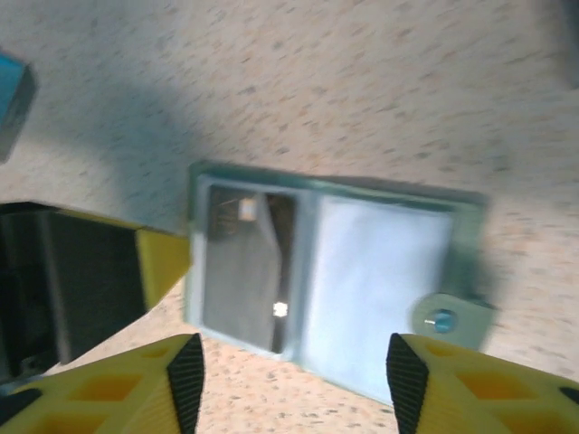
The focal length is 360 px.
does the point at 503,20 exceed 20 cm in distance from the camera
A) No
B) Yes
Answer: A) No
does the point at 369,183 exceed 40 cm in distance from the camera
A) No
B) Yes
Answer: A) No
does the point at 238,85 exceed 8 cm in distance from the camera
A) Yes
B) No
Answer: A) Yes
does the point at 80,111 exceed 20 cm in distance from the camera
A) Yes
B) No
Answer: A) Yes
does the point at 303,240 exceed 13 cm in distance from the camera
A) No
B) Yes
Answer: B) Yes
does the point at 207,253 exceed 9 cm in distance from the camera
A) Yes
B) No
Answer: A) Yes
